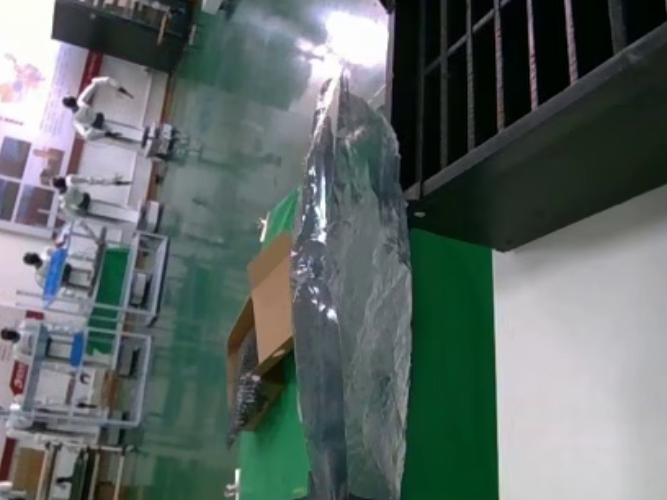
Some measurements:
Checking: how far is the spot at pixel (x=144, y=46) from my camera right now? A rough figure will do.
302 inches

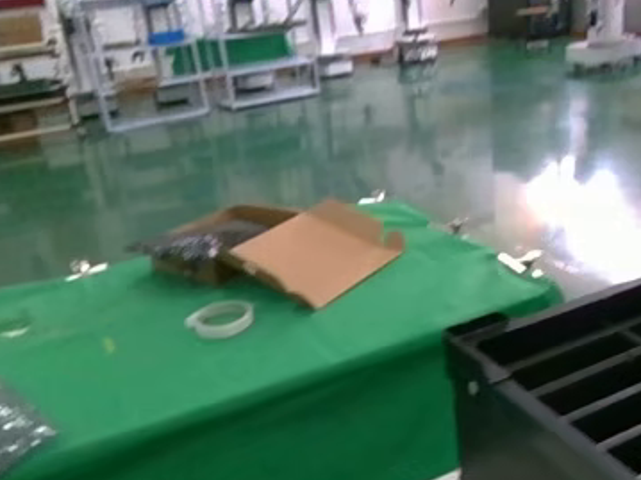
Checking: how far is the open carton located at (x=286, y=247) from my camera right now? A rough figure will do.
46 inches

